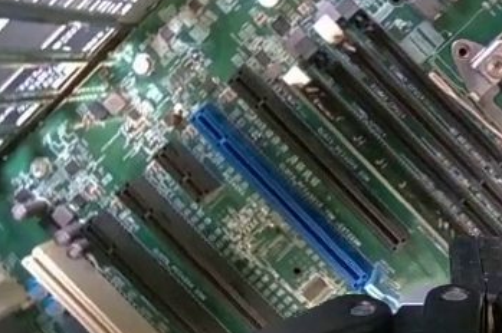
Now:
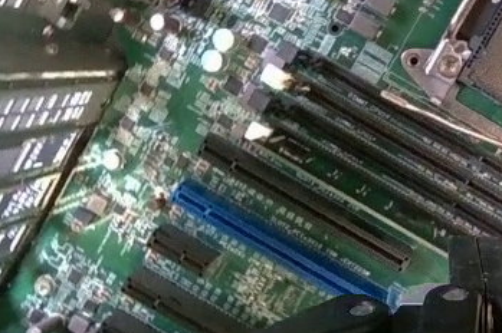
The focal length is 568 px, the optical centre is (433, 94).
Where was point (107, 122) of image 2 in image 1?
[146, 27]
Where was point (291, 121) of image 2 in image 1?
[327, 76]
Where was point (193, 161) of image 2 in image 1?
[220, 88]
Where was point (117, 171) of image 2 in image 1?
[143, 77]
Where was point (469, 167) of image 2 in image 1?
[487, 169]
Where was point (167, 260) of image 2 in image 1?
[168, 177]
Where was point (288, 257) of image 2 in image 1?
[287, 206]
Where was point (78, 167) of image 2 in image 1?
[106, 62]
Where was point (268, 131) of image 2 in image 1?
[306, 79]
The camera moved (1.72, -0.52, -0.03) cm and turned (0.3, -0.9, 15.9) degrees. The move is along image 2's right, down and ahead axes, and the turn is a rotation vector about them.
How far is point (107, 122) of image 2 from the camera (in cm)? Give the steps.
In image 1: (146, 27)
Lens distortion: small
With the camera's turn undone = (146, 27) rotated by (-0.3, 0.9, -15.9) degrees = (150, 110)
Disparity in x = 150 − 107 = 43 px
Pixels from centre = 150 − 433 = -283 px
Depth = (focal length × move right − pixels from centre × move ahead) ÷ disparity = (568 × 1.72 − (-283) × (-0.03)) ÷ 43 = (976.96 − 8.49) ÷ 43 = 968.47 ÷ 43 = 22.5 cm
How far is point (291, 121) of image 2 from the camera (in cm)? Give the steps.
In image 1: (327, 76)
Lens distortion: small
With the camera's turn undone = (327, 76) rotated by (-0.3, 0.9, -15.9) degrees = (336, 107)
Disparity in x = 336 − 291 = 45 px
Pixels from centre = 336 − 433 = -97 px
Depth = (focal length × move right − pixels from centre × move ahead) ÷ disparity = (568 × 1.72 − (-97) × (-0.03)) ÷ 45 = (976.96 − 2.91) ÷ 45 = 974.05 ÷ 45 = 21.6 cm
